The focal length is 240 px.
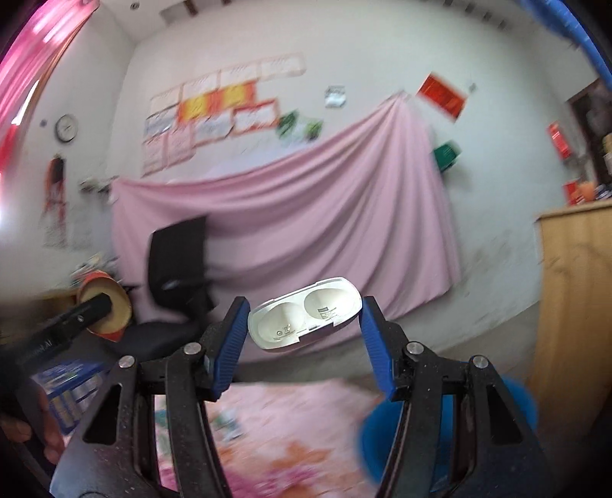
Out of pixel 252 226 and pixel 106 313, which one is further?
pixel 252 226

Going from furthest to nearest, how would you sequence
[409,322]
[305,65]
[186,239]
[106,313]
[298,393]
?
[305,65] → [409,322] → [186,239] → [298,393] → [106,313]

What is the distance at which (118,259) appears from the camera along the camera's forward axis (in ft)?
3.378

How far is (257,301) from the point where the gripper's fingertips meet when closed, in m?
1.042

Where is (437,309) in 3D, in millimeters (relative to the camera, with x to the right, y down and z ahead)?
(757, 367, 1122)

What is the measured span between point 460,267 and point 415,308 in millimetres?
366

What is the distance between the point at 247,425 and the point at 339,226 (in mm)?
958

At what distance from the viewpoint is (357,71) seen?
120.7 cm

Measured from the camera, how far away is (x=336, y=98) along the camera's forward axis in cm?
120.2

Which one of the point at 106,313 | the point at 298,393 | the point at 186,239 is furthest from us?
the point at 186,239

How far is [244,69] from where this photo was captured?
1.239 meters

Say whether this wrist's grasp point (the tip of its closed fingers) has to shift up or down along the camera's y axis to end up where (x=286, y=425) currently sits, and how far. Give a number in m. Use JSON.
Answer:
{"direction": "down", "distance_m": 0.227}

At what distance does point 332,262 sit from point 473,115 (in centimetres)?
148.9

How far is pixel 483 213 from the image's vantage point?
1133 mm

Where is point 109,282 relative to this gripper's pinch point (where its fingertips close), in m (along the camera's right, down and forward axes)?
(-0.163, -0.004, 0.018)

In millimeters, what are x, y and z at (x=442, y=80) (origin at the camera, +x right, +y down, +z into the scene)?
(1037, -1199, 1184)

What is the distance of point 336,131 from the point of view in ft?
3.907

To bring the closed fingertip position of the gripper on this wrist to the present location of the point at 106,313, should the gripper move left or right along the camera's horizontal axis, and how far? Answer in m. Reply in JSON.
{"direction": "left", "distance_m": 0.162}

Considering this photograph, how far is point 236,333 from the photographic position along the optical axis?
92 mm

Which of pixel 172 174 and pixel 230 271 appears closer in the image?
pixel 230 271

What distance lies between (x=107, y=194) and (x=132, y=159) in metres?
0.319

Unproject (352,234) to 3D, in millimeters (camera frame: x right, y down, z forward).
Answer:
(245, -44, 1125)

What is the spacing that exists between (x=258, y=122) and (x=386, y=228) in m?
0.915

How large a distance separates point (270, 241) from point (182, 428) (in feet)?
3.583

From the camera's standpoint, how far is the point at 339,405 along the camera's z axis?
303 mm

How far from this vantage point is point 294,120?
3.947 ft

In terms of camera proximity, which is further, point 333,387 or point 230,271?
point 230,271
